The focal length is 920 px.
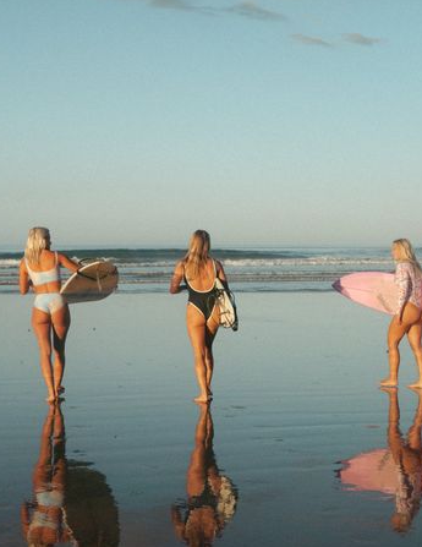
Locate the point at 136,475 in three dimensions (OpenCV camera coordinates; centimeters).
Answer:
(-53, 143, 657)

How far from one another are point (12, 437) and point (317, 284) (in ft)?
75.1

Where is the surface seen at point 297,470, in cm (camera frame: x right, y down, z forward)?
(63, 144, 674)

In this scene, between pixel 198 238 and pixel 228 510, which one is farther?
pixel 198 238

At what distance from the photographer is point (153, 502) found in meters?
5.87

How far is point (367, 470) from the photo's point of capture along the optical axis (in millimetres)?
6717

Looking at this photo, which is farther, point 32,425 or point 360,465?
point 32,425

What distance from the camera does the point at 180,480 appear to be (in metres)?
6.43

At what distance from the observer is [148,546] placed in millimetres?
4997

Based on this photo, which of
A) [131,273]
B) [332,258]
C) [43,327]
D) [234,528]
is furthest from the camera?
[332,258]

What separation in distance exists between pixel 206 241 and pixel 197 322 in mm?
941

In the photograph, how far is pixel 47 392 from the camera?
10.1m

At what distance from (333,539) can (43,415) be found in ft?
14.4

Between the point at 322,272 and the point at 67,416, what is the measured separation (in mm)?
31309

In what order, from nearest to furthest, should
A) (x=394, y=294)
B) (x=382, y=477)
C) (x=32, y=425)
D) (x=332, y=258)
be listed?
(x=382, y=477)
(x=32, y=425)
(x=394, y=294)
(x=332, y=258)

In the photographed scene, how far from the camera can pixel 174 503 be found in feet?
19.2

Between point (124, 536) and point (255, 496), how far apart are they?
1.16m

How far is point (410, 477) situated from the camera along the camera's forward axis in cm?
652

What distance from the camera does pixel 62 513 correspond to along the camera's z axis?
562cm

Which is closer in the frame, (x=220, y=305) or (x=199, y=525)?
(x=199, y=525)

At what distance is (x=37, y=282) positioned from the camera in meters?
10.4

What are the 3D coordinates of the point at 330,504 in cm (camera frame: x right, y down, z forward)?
(76, 146, 583)

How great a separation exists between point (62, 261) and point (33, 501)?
513cm
